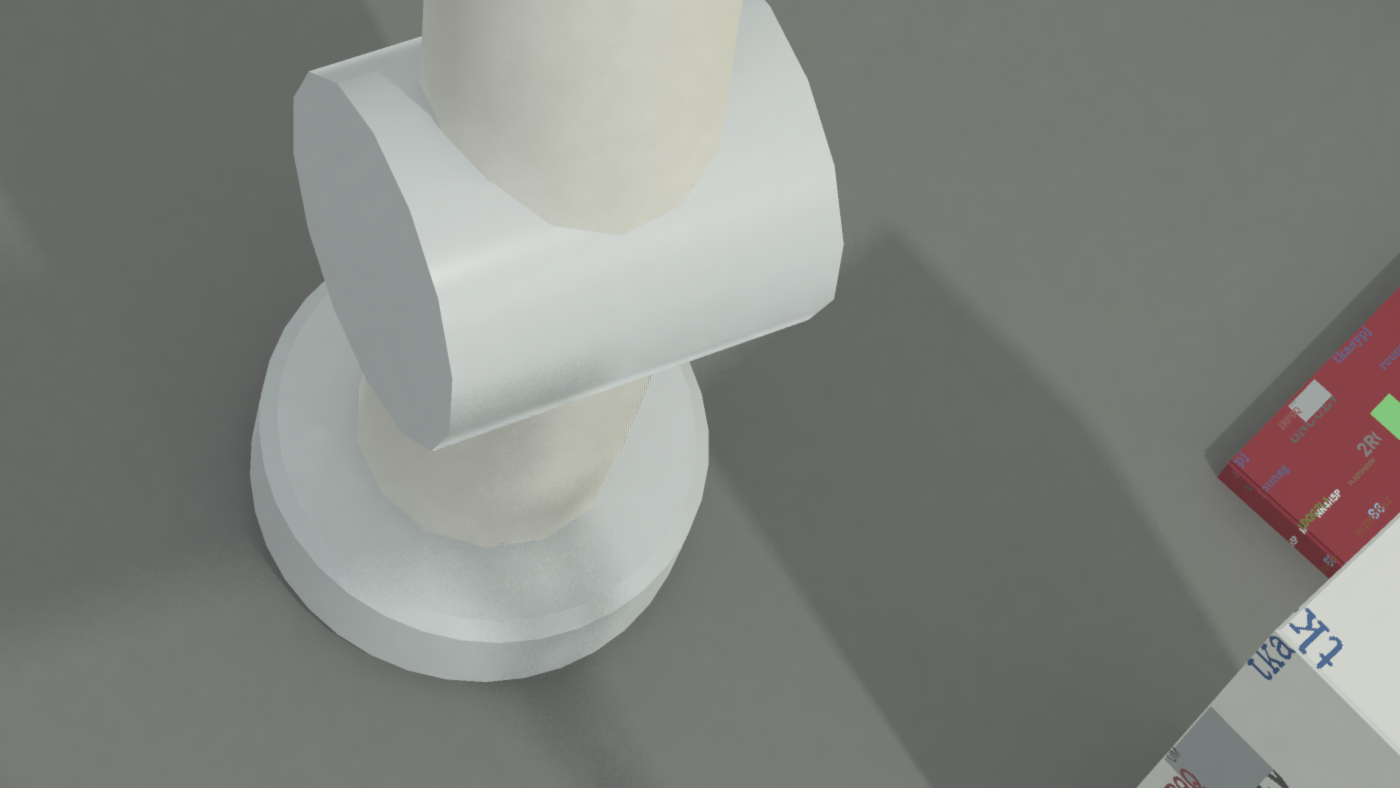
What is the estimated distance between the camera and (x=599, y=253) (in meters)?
0.813

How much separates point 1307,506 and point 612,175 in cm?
29.4

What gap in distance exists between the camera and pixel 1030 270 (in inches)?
41.24

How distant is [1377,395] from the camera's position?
3.411ft

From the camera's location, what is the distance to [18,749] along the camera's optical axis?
94.2cm

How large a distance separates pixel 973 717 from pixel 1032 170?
159 millimetres

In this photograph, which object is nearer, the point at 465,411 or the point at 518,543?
the point at 465,411

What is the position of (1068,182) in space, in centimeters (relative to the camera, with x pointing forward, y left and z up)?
(106.1, -9.9, 5.7)

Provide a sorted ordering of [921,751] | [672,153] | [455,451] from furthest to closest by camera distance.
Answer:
[921,751] > [455,451] > [672,153]

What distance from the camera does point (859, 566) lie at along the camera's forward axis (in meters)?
1.003

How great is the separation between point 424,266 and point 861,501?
0.236 m

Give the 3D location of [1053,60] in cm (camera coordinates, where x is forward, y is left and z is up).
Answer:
(107.6, -9.6, 9.1)

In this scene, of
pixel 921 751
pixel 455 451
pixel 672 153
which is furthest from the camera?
pixel 921 751

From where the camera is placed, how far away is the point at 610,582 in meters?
0.950

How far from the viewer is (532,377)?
0.823m

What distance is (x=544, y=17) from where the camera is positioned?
76.0 centimetres

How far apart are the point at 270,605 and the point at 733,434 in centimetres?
12.9

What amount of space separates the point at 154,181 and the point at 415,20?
85 millimetres

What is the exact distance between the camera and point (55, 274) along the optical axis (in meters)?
0.995

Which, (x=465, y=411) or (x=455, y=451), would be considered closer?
(x=465, y=411)

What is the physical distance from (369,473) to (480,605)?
0.139ft

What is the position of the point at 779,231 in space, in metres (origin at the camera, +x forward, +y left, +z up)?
(0.831, -0.017, 0.034)

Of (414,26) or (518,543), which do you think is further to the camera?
(414,26)
